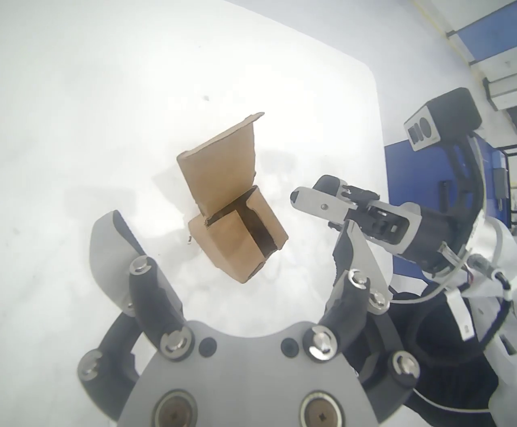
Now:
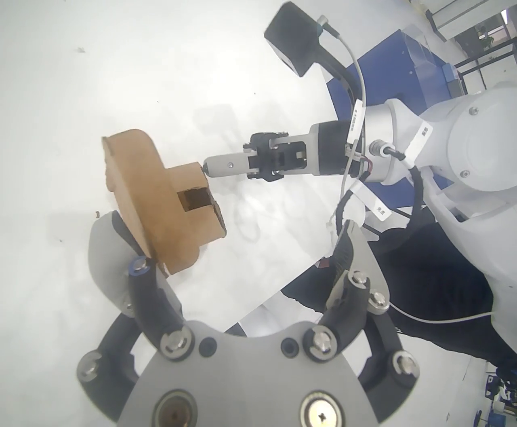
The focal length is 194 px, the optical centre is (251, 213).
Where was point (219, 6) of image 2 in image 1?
[315, 72]
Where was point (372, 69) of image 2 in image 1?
[429, 150]
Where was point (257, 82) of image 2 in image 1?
[329, 145]
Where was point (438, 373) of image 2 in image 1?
out of view
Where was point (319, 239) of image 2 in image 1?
hidden
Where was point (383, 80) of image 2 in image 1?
[437, 163]
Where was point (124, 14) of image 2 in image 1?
[242, 70]
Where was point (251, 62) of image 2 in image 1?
[329, 127]
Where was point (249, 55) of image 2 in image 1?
[329, 121]
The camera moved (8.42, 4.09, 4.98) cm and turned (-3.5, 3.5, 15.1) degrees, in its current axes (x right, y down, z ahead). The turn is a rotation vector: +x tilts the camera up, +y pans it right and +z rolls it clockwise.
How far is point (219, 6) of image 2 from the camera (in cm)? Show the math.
Same point in image 1: (315, 72)
Lens distortion: too large to triangulate
Depth by eye ≈ 32.9 cm
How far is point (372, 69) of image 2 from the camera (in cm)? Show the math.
Same point in image 1: (429, 150)
Lens distortion: too large to triangulate
Depth by eye ≈ 44.7 cm
